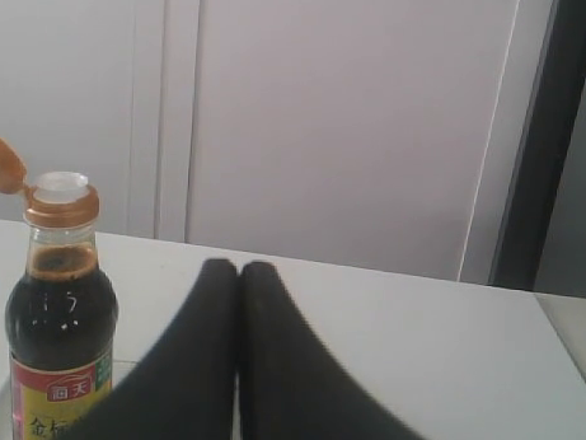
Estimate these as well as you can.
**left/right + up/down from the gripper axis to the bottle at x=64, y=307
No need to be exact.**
It's 0.10 meters left and 0.14 meters down in the gripper's frame.

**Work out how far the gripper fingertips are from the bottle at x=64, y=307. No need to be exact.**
The gap is 0.27 meters.

